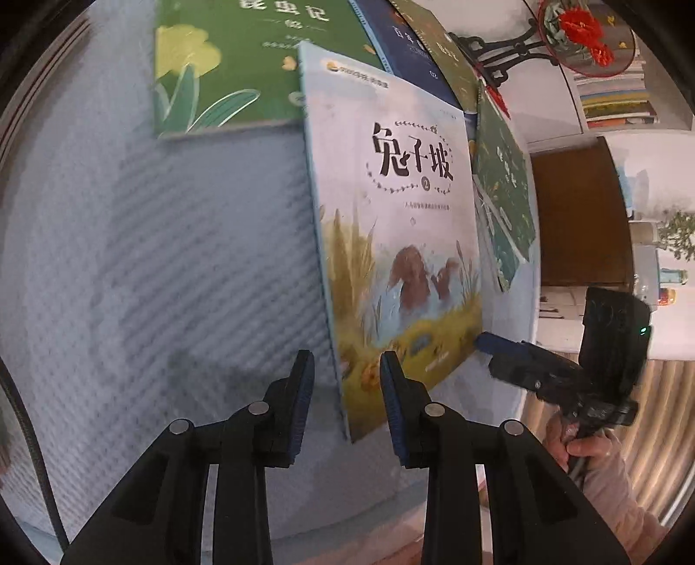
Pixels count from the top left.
How far does the spot at (192, 193) sit from the spot at (564, 333), in inches? Answer in JSON. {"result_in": 73.3}
Could you estimate how far the spot at (564, 333) is from the camera, in inches? Answer in JSON. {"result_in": 48.3}
The spot at (192, 193) — depth, in inches? Answer in JSON. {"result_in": 3.4}
Can you see whether the spot at (548, 185) or the spot at (461, 330) is farther from the camera? Answer in JSON. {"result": "spot at (548, 185)"}
The spot at (262, 327) — depth, in inches? Answer in JSON. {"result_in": 4.1}
Can you tell how far the spot at (213, 103) is from the camera, in inches? Answer in JSON. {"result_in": 3.3}
What's the camera depth reading for the spot at (123, 283), in inches? Answer in JSON. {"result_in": 2.8}
